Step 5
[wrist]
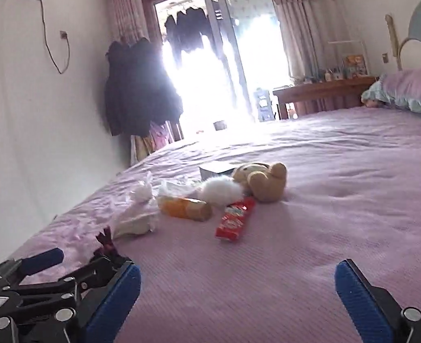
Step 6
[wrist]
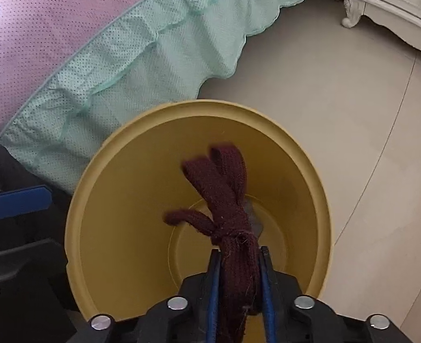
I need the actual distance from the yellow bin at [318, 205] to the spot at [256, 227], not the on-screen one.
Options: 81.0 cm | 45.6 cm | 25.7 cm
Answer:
25.7 cm
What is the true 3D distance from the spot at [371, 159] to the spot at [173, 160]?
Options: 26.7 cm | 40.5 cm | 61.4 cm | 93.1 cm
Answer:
40.5 cm
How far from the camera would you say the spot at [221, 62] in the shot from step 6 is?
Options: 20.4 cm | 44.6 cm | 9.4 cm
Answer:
44.6 cm
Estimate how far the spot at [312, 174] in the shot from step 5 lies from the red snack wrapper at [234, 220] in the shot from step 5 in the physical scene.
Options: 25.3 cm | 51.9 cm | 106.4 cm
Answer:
25.3 cm
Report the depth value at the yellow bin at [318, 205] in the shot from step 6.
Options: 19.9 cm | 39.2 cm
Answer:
19.9 cm
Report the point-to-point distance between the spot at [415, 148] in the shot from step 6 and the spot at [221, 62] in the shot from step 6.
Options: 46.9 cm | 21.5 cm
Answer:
46.9 cm
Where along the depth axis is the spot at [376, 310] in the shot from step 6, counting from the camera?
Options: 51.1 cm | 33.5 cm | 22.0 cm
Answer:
33.5 cm
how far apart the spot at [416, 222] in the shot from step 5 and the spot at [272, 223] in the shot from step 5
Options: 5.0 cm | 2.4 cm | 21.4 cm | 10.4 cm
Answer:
21.4 cm
